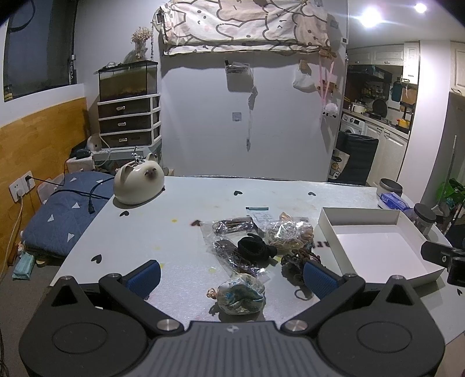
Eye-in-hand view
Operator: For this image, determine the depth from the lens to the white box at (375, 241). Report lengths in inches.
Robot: 20.1 inches
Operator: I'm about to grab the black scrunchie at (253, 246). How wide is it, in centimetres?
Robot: 7.4 centimetres
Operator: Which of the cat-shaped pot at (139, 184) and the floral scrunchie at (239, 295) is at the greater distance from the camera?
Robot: the cat-shaped pot
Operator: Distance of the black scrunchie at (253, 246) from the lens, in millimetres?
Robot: 461 millimetres
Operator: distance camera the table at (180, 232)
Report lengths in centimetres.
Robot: 52.5 centimetres
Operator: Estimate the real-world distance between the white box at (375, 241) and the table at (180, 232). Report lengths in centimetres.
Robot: 53.0 centimetres
